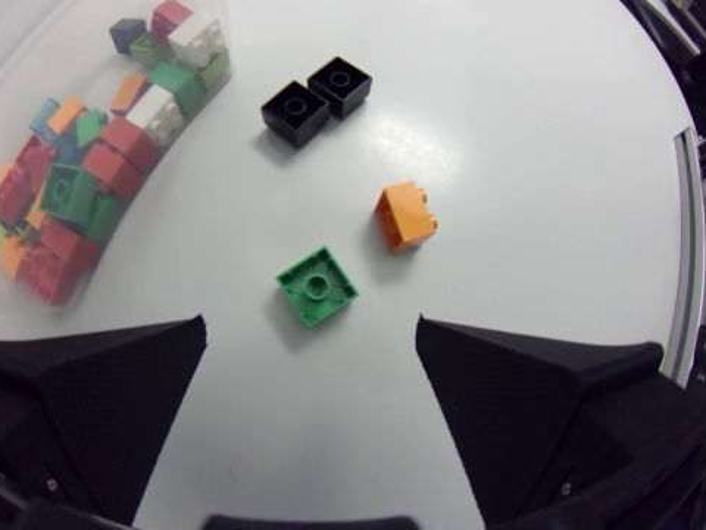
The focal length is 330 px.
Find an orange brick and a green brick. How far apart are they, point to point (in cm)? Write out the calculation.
Orange brick: pixel (405, 215), depth ≈ 16.8 cm
Green brick: pixel (316, 286), depth ≈ 17.8 cm
Offset across the image ≈ 5.9 cm
Depth offset = 17.8 - 16.8 = 1.0 cm
Distance = sqrt(offset across the image^2 + depth offset^2) = sqrt(5.9^2 + 1.0^2) = 6.0 cm
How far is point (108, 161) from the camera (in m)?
0.164
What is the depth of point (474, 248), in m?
0.195
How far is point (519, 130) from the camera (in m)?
0.217
